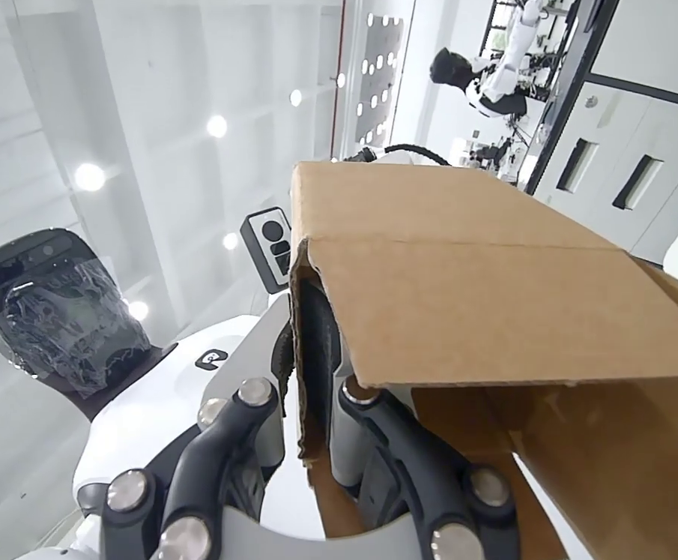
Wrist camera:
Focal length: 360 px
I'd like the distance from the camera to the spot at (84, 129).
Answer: 3.00 m
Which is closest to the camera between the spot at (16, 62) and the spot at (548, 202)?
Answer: The spot at (548, 202)
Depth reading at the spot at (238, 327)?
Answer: 0.44 m
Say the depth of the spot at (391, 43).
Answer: 6.94 m
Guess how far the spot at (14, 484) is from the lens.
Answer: 3.15 m
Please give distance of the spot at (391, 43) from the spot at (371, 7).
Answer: 0.69 m
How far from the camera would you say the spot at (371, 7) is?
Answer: 6.72 m
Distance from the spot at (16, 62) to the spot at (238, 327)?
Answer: 3.28 m
